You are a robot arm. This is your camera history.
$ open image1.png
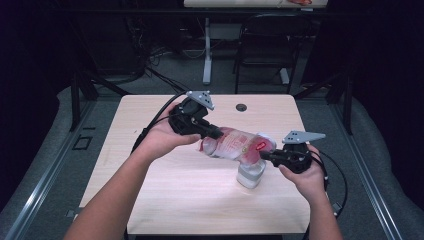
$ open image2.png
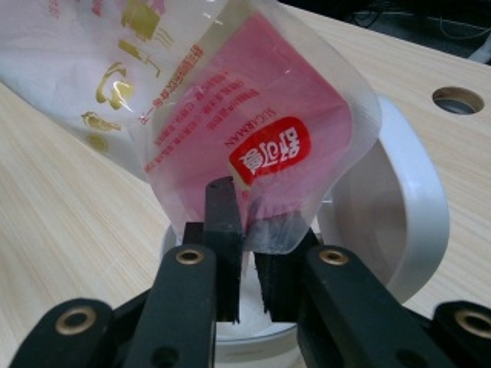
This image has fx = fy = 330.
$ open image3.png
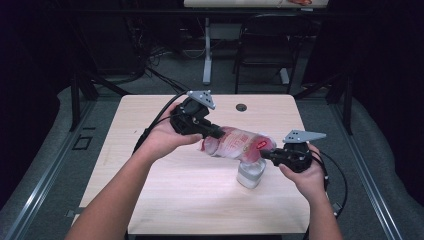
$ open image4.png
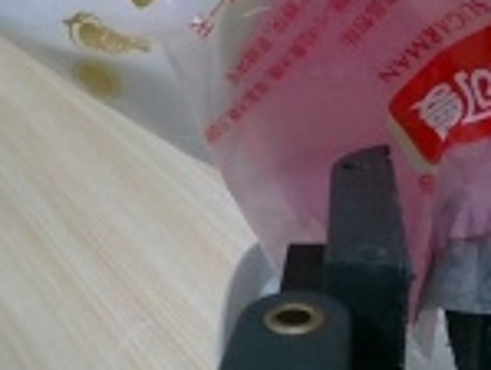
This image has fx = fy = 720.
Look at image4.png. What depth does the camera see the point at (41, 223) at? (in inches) 13.7 inches.
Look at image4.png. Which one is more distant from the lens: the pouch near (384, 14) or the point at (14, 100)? The point at (14, 100).
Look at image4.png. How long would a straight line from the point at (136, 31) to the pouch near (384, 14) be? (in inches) 1.8 inches.
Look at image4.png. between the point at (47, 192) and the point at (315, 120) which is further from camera The point at (47, 192).
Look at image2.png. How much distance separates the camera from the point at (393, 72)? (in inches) 16.8 inches.
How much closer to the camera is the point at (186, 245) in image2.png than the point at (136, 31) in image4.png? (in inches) 1.6 inches.
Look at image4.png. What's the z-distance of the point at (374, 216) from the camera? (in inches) 3.4 inches.
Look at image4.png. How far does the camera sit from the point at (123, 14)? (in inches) 4.6 inches.
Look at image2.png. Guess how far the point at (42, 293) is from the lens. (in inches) 10.3 inches.
